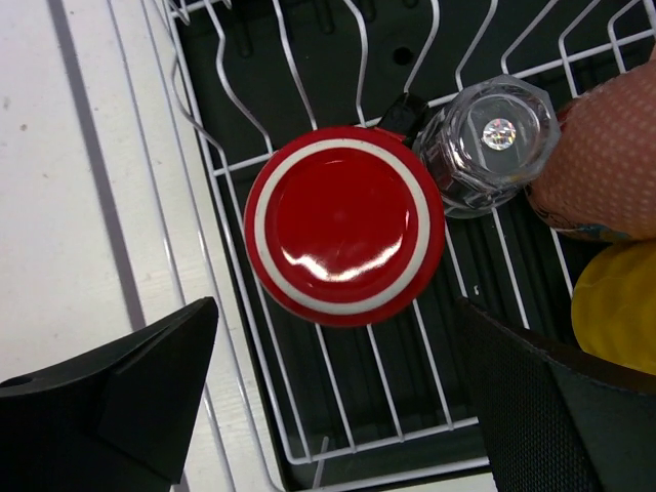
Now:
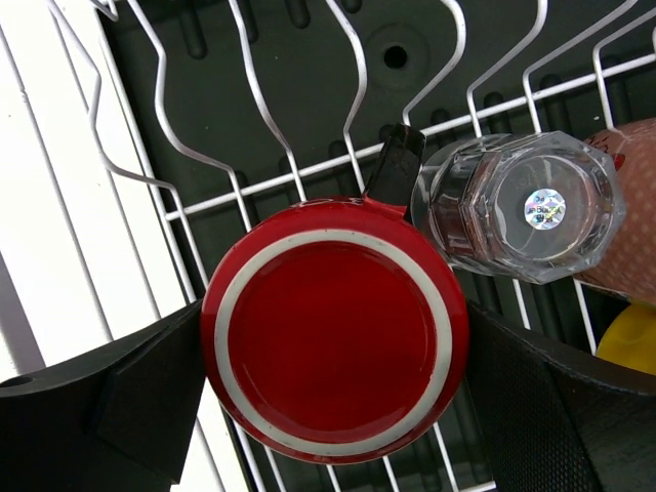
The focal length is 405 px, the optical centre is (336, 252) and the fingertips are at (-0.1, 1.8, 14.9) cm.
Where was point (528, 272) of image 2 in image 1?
[490, 182]
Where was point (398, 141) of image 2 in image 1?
[399, 103]
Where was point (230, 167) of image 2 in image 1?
[266, 132]
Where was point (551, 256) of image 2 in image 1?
[508, 172]
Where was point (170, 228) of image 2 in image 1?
[216, 183]
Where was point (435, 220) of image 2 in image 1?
[424, 162]
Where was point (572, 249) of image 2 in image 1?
[523, 166]
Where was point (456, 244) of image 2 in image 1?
[440, 177]
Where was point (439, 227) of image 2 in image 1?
[429, 168]
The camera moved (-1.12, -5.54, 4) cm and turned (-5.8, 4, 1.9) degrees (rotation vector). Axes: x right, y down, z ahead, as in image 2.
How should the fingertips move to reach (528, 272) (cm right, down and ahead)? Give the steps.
Match in image 1: (490, 182)
Lens distortion: small
Without the rotation = (490, 182) rotated by (5.8, -4, -1.9) degrees = (459, 136)
Shift in y = 136 - 272 = -136 px
Pixels from centre = 136 - 252 = -116 px
Depth = (focal length · move down - pixels from centre · move ahead) / shift = (405 · (-5.54) - (-116) · 4) / (-136) = (-2243.7 - (-464)) / (-136) = -1779.7 / (-136) = 13.1 cm
Right of the camera = (x - centre x) · depth / focal length = (528 - 336) · 13.1 / 405 = 6.2 cm
Down from the camera = (y - centre y) · depth / focal length = (272 - 252) · 13.1 / 405 = 0.6 cm
Offset = (right, down, depth) - fingertips = (6.2, 0.6, 13.1) - (-0.1, 1.8, 14.9) = (6.3, -1.2, -1.8) cm
If I closed now, would that point be between the fingertips? no
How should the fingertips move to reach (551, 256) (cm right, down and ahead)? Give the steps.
Match in image 1: (508, 172)
Lens distortion: small
Without the rotation = (508, 172) rotated by (5.8, -4, -1.9) degrees = (476, 126)
Shift in y = 126 - 256 = -130 px
Pixels from centre = 126 - 252 = -126 px
Depth = (focal length · move down - pixels from centre · move ahead) / shift = (405 · (-5.54) - (-126) · 4) / (-130) = (-2243.7 - (-504)) / (-130) = -1739.7 / (-130) = 13.4 cm
Right of the camera = (x - centre x) · depth / focal length = (551 - 336) · 13.4 / 405 = 7.1 cm
Down from the camera = (y - centre y) · depth / focal length = (256 - 252) · 13.4 / 405 = 0.1 cm
Offset = (right, down, depth) - fingertips = (7.1, 0.1, 13.4) - (-0.1, 1.8, 14.9) = (7.2, -1.7, -1.5) cm
If I closed now, would that point be between the fingertips? no
